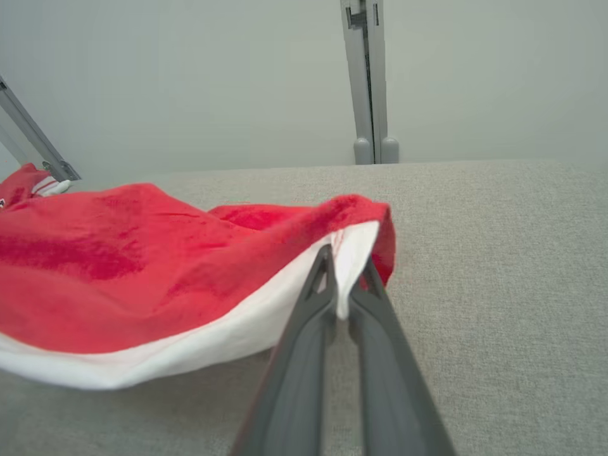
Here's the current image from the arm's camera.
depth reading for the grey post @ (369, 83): 662 mm
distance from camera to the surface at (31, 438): 234 mm
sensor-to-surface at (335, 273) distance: 90 mm
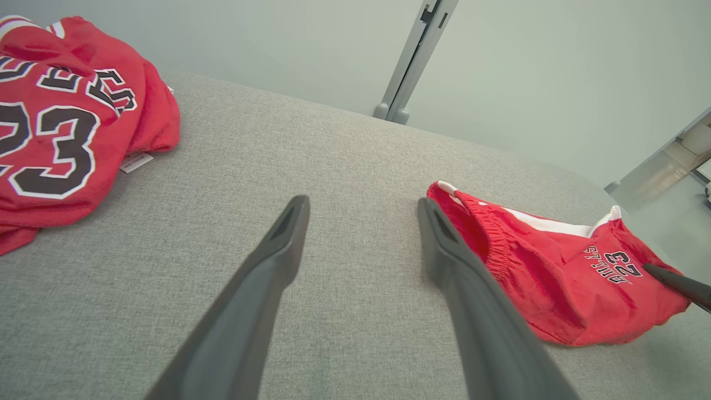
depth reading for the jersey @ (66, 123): 189 mm
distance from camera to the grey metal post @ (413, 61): 719 mm
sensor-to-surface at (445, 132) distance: 878 mm
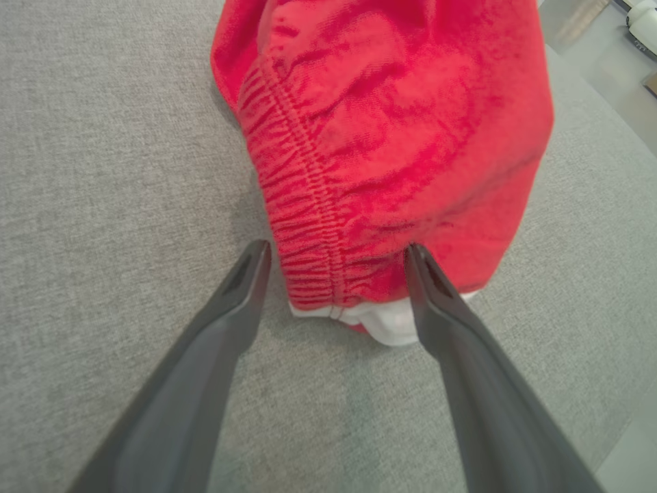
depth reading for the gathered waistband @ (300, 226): 95 mm
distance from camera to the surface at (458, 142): 102 mm
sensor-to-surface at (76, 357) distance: 103 mm
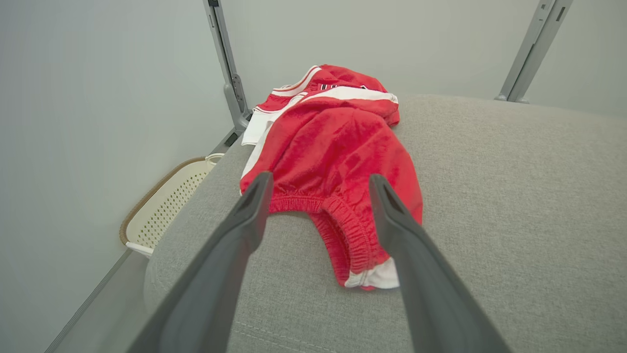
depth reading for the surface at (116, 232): 537 mm
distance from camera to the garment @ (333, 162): 247 mm
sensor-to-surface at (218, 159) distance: 707 mm
